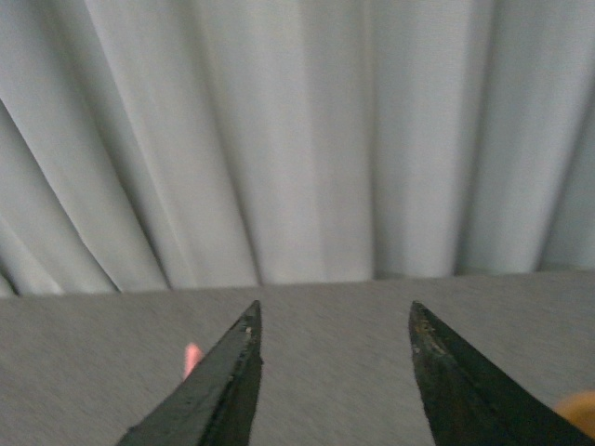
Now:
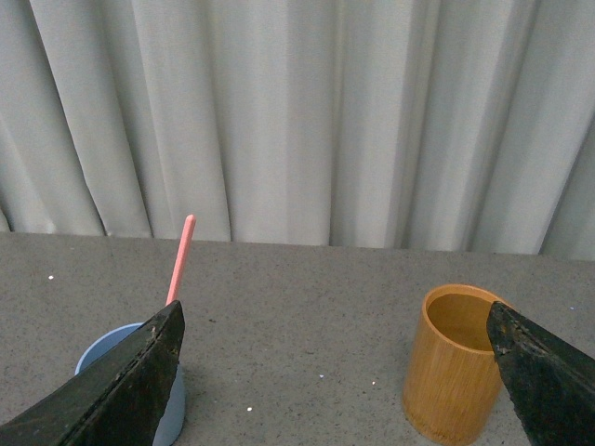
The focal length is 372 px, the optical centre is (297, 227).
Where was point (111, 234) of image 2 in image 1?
[123, 289]
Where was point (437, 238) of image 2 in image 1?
[505, 256]
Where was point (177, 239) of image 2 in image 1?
[196, 288]
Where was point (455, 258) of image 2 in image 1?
[531, 282]
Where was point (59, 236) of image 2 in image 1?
[68, 296]
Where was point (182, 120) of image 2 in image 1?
[182, 161]
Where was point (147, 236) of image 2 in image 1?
[163, 288]
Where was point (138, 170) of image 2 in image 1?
[140, 218]
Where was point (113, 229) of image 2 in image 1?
[124, 283]
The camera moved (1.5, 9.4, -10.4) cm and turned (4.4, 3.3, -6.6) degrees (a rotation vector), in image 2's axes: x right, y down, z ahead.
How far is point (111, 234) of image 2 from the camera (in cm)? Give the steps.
Match in image 1: (123, 289)
Lens distortion: small
Corrected for the turn = (123, 289) rotated by (-4.4, -3.3, 6.6) degrees = (85, 298)
Disparity in y = 298 - 234 = 64 px
Pixels from centre = 298 - 227 = 71 px
Depth = (focal length * move down - pixels from centre * move ahead) / disparity = (372 * 9.4 - 71 * (-10.4)) / 64 = (3496.8 - (-738.4)) / 64 = 4235.2 / 64 = 66.2 cm
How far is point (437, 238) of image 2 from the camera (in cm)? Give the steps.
Match in image 1: (505, 256)
Lens distortion: small
Corrected for the turn = (505, 256) rotated by (-4.4, -3.3, 6.6) degrees = (474, 306)
Disparity in y = 306 - 238 = 68 px
Pixels from centre = 306 - 227 = 79 px
Depth = (focal length * move down - pixels from centre * move ahead) / disparity = (372 * 9.4 - 79 * (-10.4)) / 68 = (3496.8 - (-821.6)) / 68 = 4318.4 / 68 = 63.5 cm
